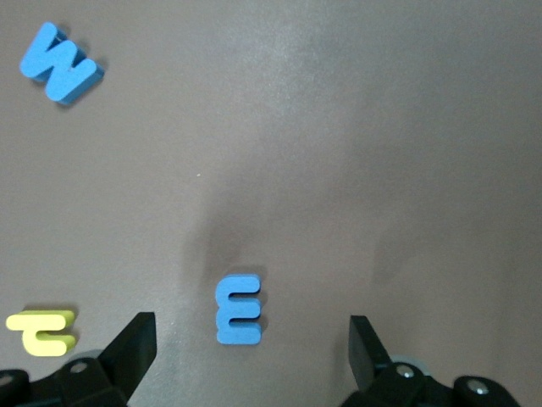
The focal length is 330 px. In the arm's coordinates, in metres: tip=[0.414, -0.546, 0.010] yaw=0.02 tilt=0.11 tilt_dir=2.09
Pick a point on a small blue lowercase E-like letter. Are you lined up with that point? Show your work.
Small blue lowercase E-like letter: pixel (238, 310)
Going straight down, the gripper lands at: (255, 323)
Error right in the image: about -0.009 m
Error up in the image: about 0.007 m
Image right, in the arm's axes = (cos(yaw), sin(yaw)) = (cos(0.02), sin(0.02)) = (1.000, 0.020)
Image up, in the arm's axes = (-sin(yaw), cos(yaw)) = (-0.020, 1.000)
Move = error right * image right + error up * image up = -0.009 * (1.000, 0.020) + 0.007 * (-0.020, 1.000) = (-0.009, 0.007) m
Target = tip + move = (0.414, -0.546) + (-0.009, 0.007) = (0.405, -0.539) m
Length of the move = sqrt((-0.009)^2 + 0.007^2) = 0.011 m
Lined up (within 0.02 m)? 0.011 < 0.02, so yes
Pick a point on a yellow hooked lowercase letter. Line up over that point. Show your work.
Yellow hooked lowercase letter: pixel (43, 331)
Going straight down, the gripper lands at: (255, 323)
Error right in the image: about -0.122 m
Error up in the image: about -0.007 m
Image right, in the arm's axes = (cos(yaw), sin(yaw)) = (cos(0.02), sin(0.02)) = (1.000, 0.020)
Image up, in the arm's axes = (-sin(yaw), cos(yaw)) = (-0.020, 1.000)
Move = error right * image right + error up * image up = -0.122 * (1.000, 0.020) + (-0.007) * (-0.020, 1.000) = (-0.122, -0.009) m
Target = tip + move = (0.414, -0.546) + (-0.122, -0.009) = (0.292, -0.555) m
Length of the move = sqrt((-0.122)^2 + (-0.009)^2) = 0.122 m
Lined up already (within 0.02 m)? 0.122 >= 0.02, so no
